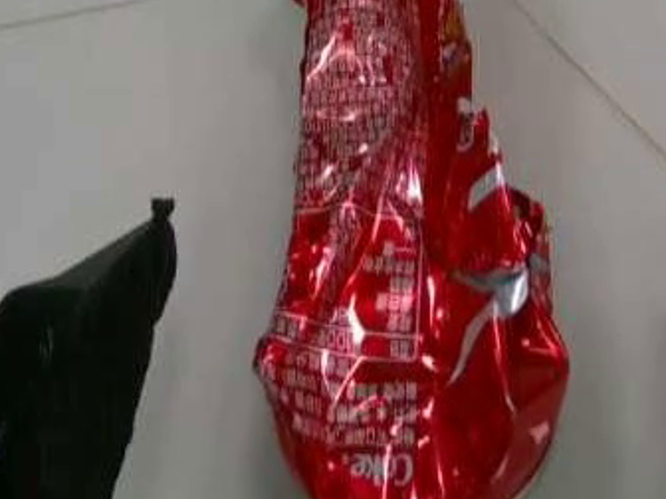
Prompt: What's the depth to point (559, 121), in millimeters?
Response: 148 millimeters

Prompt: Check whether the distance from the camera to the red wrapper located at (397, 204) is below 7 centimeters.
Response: No

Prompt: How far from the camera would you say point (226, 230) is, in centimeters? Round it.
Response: 15 centimeters

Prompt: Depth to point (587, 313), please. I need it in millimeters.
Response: 127 millimeters

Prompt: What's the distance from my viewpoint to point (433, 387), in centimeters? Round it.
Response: 10 centimeters

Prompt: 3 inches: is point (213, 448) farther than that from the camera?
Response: Yes

